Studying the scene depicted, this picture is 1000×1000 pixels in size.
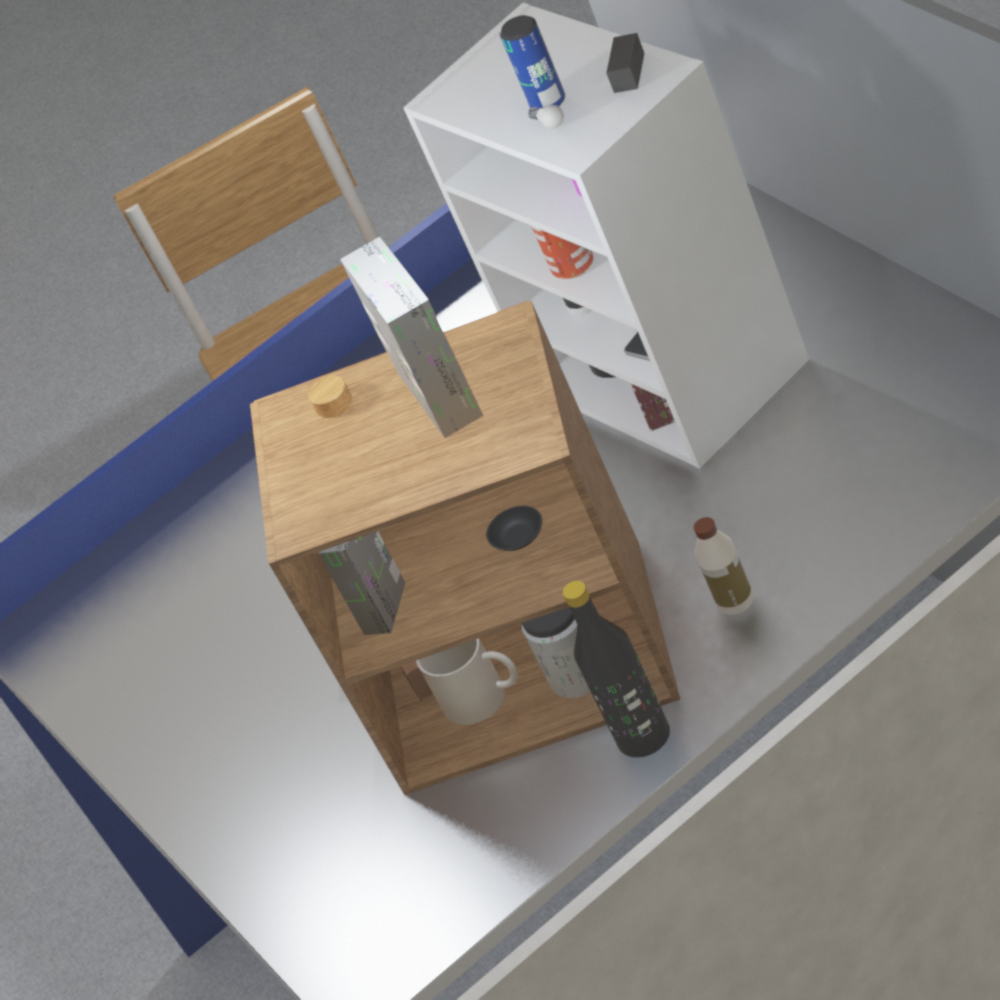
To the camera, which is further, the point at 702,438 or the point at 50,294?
the point at 50,294

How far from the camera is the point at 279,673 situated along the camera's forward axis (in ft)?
12.962

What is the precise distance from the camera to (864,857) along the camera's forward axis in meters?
3.407

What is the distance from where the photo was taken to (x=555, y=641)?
3.618m

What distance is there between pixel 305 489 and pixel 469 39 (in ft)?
10.742

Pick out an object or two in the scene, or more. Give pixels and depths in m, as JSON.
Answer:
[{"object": "block", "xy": [625, 63], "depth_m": 3.650}, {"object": "bulb", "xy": [547, 115], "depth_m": 3.644}]

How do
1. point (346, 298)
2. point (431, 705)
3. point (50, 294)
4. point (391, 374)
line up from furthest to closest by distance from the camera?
point (50, 294) > point (346, 298) > point (431, 705) > point (391, 374)

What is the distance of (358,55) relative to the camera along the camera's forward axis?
21.818 ft

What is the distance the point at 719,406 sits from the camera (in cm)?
393.2

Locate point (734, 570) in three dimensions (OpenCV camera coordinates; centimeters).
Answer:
(32.0, 9.6, 367.7)

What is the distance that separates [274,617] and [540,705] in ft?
1.704

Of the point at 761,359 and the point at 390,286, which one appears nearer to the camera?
the point at 390,286

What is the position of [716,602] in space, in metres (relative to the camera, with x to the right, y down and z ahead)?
(0.300, 0.142, 3.727)

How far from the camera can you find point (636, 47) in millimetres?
3680

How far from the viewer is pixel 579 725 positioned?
12.032 feet

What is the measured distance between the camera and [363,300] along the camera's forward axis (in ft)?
11.269

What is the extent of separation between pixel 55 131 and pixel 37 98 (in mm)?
191

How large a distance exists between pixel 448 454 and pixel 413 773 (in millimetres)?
531
